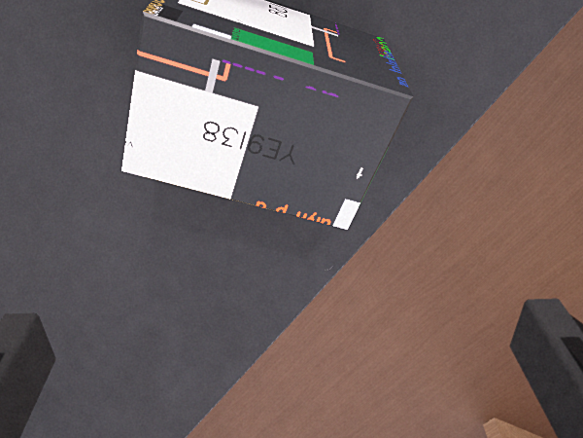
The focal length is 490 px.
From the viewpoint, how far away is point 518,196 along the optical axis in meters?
1.087

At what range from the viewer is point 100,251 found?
0.256 metres

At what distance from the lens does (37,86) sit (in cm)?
20.2

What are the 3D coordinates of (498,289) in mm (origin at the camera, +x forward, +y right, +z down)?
(1258, 525, 178)

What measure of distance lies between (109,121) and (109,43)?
0.034 m

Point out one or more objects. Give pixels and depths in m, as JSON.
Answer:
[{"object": "box", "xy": [260, 102], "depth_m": 0.146}]

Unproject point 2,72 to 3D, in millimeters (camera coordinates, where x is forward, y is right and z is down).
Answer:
(198, -119, -60)

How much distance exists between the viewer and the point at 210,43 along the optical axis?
13.5 cm

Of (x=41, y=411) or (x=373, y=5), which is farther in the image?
(x=41, y=411)

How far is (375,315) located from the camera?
1.315 metres

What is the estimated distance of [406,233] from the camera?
114.7 cm

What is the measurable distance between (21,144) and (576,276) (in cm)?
132.0

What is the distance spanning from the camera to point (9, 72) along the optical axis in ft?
0.651

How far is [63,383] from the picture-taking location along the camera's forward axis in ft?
1.067

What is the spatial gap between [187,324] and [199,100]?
0.178m

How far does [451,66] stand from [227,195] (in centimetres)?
10.6
